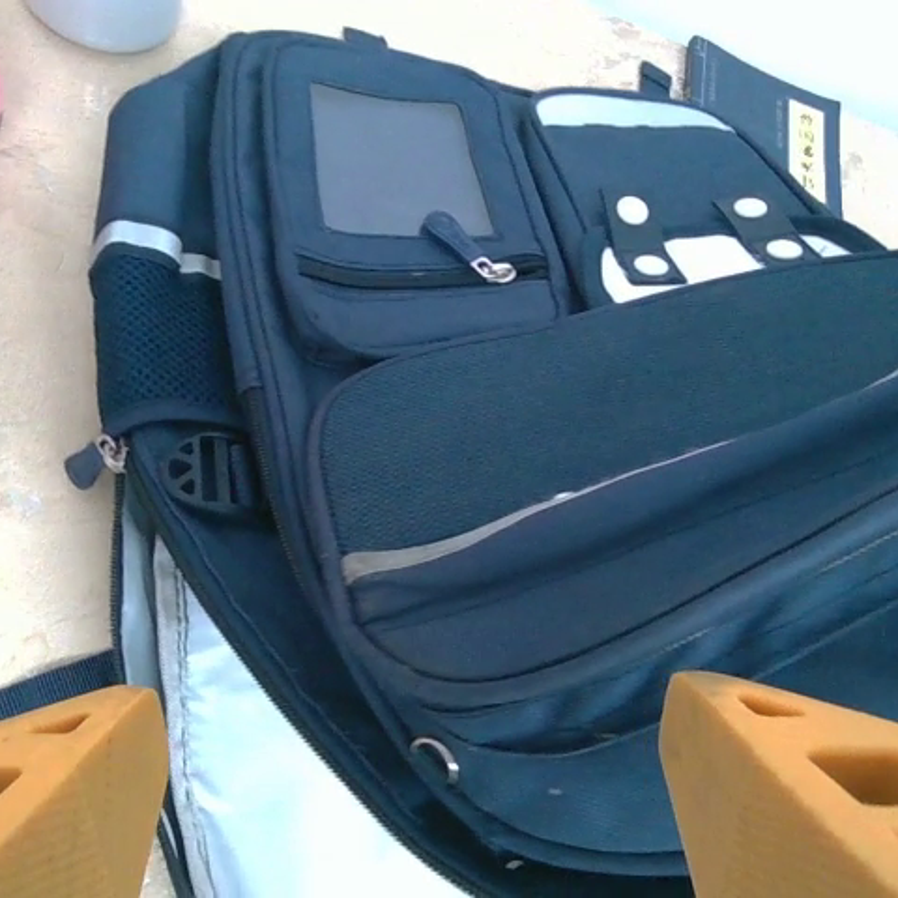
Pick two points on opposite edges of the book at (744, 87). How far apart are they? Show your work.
True span ≈ 14.3 cm
Opposite edges: (688, 43), (838, 161)
Span in the image = sqrt((838 - 688)^2 + (161 - 43)^2) = 191 px
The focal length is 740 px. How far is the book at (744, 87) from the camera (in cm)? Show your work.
Depth = focal length * true span / span in the image = 740 * 14.3 / 191 = 55.4 cm
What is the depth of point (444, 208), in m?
0.31
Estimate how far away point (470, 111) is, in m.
0.33
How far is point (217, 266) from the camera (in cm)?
27.4
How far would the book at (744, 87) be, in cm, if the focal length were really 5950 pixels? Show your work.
Depth = focal length * true span / span in the image = 5950 * 14.3 / 191 = 445.5 cm
